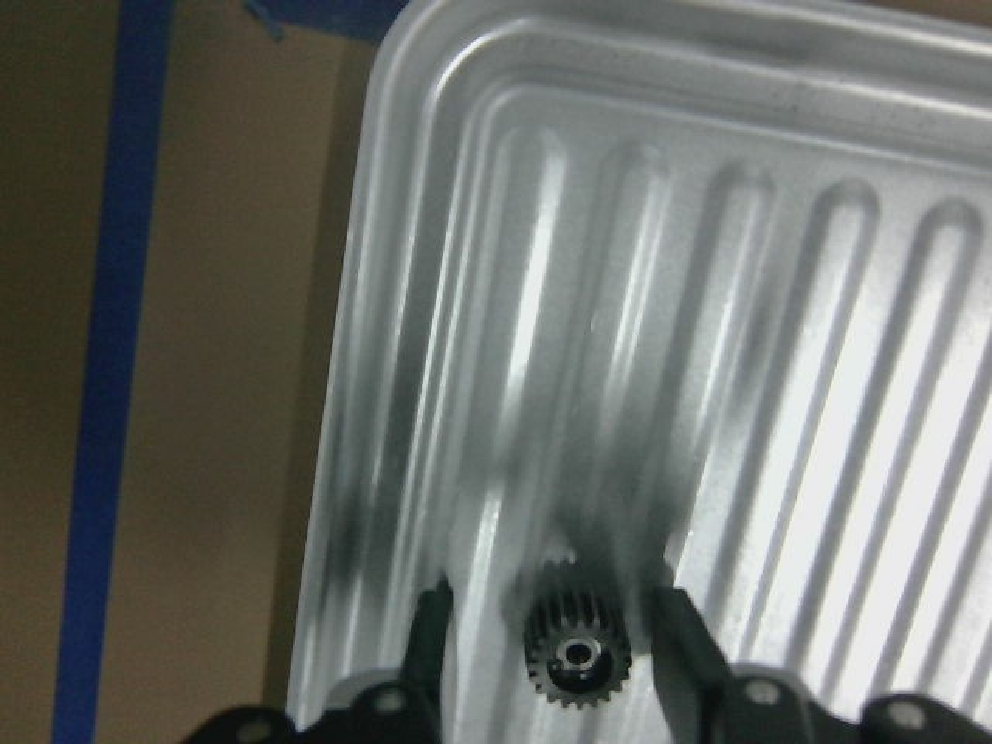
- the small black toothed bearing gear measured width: 2.1 cm
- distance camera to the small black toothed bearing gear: 14.5 cm
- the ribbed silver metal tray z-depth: 13.7 cm
